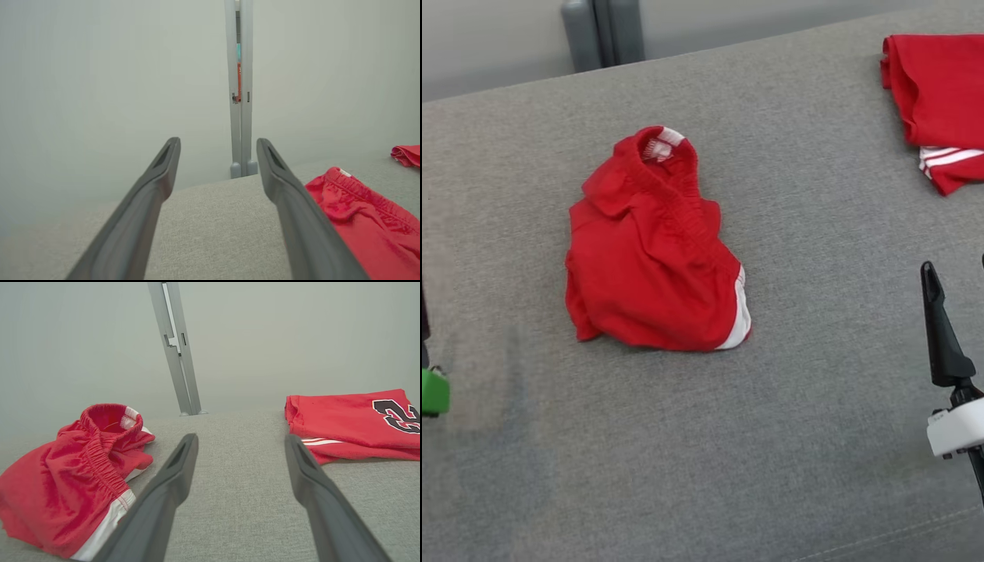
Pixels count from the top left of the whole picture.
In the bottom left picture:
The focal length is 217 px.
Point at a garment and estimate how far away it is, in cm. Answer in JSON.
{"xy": [71, 474], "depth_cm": 21.5}
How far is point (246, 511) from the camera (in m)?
0.236
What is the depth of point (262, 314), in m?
0.631
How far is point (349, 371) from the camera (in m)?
0.723
